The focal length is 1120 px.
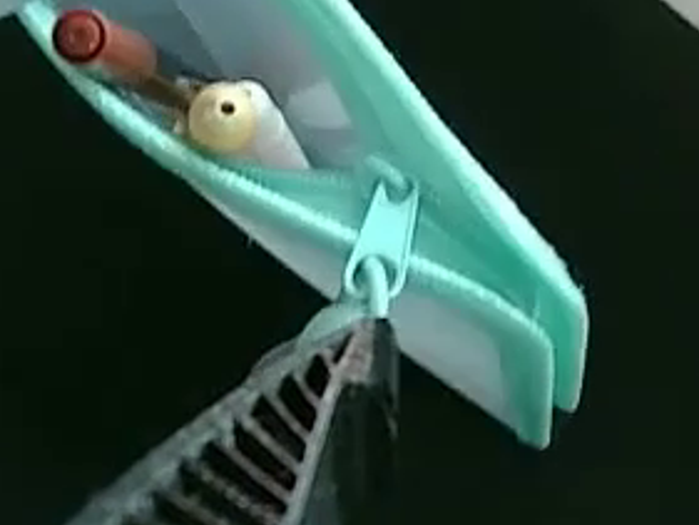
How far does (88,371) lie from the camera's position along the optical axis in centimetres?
37.8

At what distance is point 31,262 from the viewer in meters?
0.394

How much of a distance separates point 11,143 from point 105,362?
9.2cm

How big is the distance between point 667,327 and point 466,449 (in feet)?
0.301

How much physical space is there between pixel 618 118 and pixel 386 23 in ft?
0.340

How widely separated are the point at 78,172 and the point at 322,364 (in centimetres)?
30.1

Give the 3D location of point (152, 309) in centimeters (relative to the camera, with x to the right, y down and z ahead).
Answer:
(-6.5, 1.6, 39.1)

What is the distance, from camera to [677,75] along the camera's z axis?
0.462 meters

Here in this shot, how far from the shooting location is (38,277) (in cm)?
39.2

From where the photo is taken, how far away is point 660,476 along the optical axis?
0.380 metres

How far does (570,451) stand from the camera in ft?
1.251

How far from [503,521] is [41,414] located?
150 mm

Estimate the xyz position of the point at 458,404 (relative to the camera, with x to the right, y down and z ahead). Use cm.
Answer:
(3.7, 4.9, 38.6)

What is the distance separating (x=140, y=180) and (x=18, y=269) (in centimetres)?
5.2

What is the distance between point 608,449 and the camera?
15.08 inches

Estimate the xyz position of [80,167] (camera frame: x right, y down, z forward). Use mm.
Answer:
(-95, -34, 414)

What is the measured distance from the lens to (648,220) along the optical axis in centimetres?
42.9

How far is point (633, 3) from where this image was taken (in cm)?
45.8
